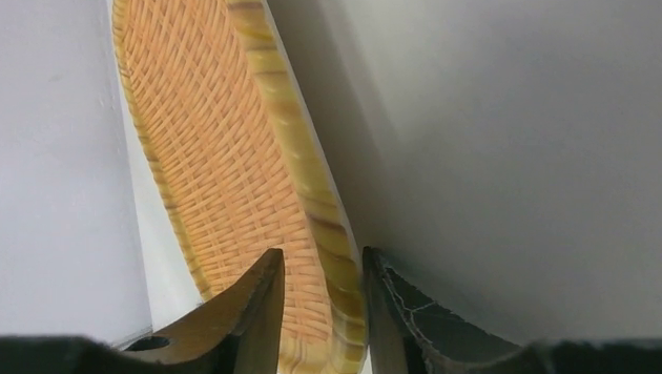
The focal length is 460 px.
[request] Point [128, 43] nearer to the lens than point [11, 152]? (yes/no)
[reply] Yes.
[request] Can you tell if point [309, 38] is closer to the camera than point [90, 205]? (yes/no)
[reply] Yes.
[request] i need the depth for point [110, 282]
[inches] Just the number.
[reply] 29.4
[request] Is point [453, 265] in excess of 3.1 inches from the lens? (yes/no)
[reply] Yes.
[request] Compute the depth of point [303, 236] in camera coordinates. [inches] Just the number.
[reply] 6.7
